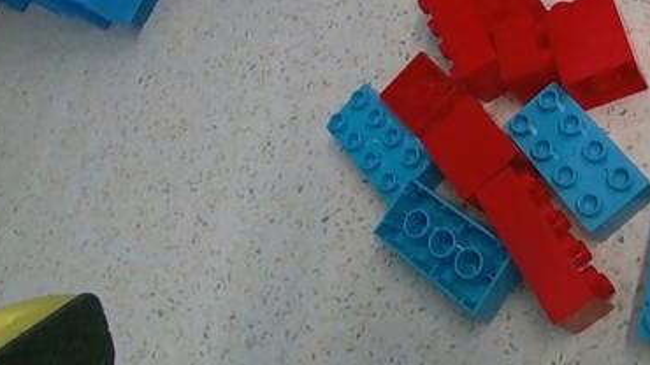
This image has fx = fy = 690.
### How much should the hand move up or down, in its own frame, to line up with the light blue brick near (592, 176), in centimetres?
8.8 cm down.

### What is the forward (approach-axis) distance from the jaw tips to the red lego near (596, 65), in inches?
7.6 in.

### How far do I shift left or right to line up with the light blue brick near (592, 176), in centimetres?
6.3 cm right.

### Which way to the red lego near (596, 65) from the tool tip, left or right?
Right.

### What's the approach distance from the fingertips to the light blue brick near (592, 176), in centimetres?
16.6 cm.

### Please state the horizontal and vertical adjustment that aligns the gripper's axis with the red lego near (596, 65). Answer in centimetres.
6.6 cm right, 5.1 cm down.

